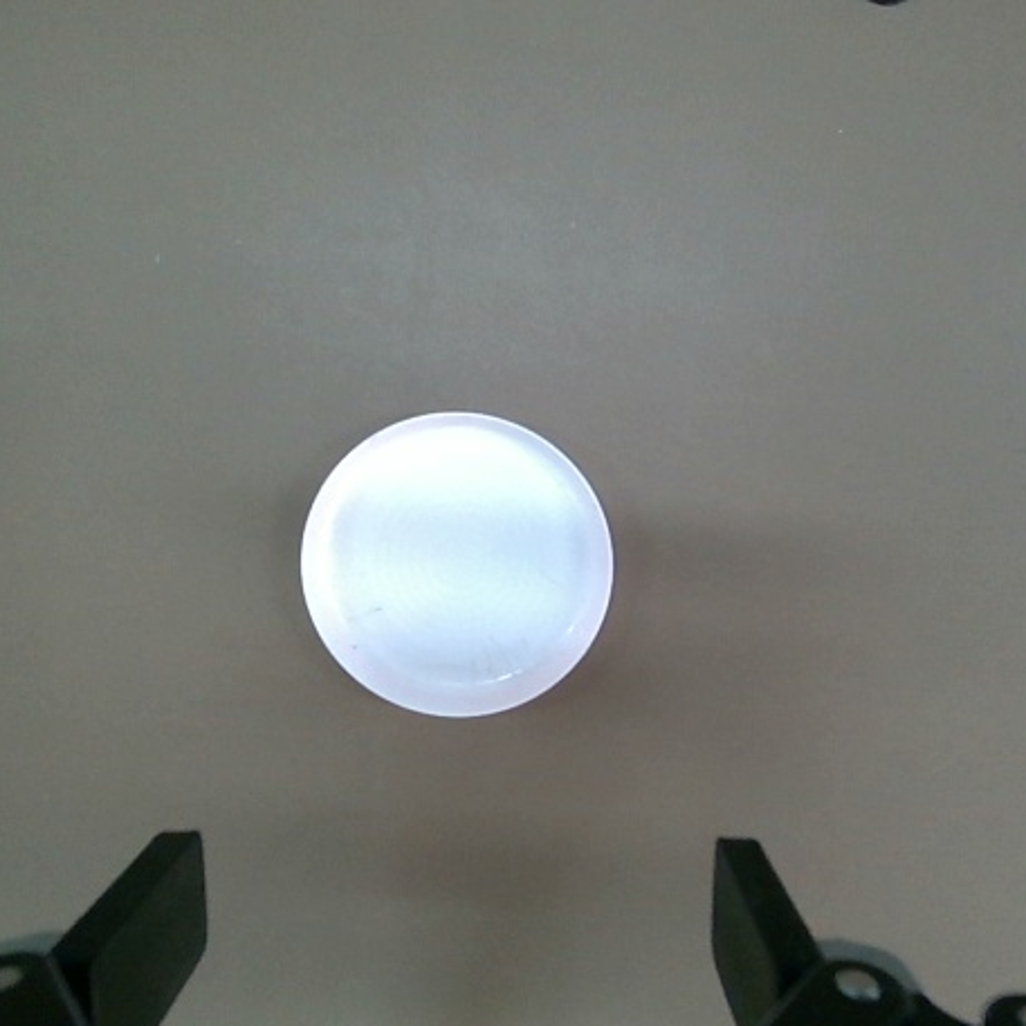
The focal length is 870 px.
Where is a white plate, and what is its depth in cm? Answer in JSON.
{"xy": [456, 562], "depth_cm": 53.1}
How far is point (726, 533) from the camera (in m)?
0.531
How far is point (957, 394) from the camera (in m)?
0.516
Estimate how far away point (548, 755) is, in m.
0.555
